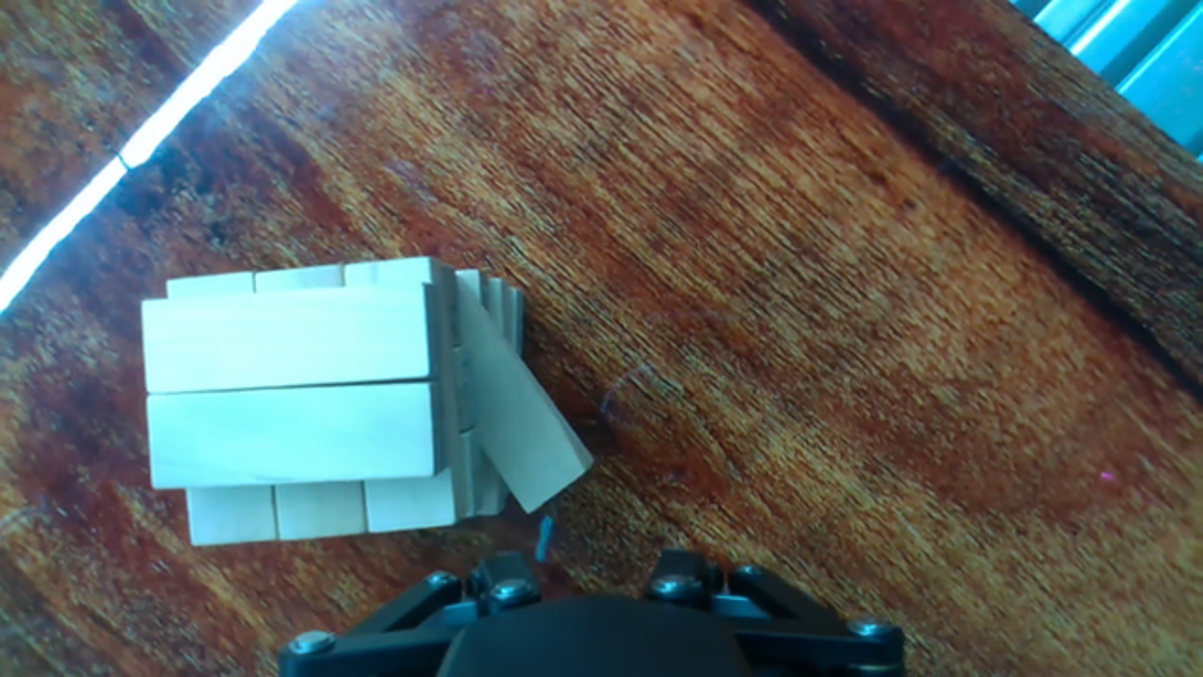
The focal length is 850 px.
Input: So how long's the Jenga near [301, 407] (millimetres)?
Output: 108 millimetres
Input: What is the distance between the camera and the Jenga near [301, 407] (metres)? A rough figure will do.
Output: 0.23 metres
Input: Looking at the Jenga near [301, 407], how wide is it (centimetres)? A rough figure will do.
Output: 8 centimetres
